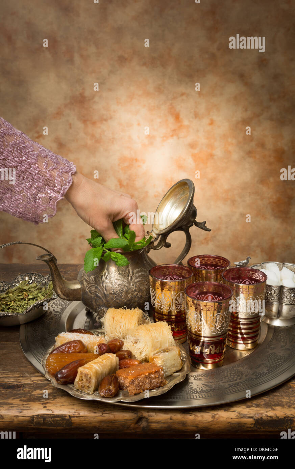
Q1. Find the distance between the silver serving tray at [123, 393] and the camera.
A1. approximately 59.7cm

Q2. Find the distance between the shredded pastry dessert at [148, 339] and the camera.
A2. approximately 65.4cm

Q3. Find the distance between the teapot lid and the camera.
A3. approximately 80.0cm

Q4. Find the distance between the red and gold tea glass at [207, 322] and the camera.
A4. approximately 63.4cm

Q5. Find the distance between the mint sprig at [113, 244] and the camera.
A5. approximately 73.2cm

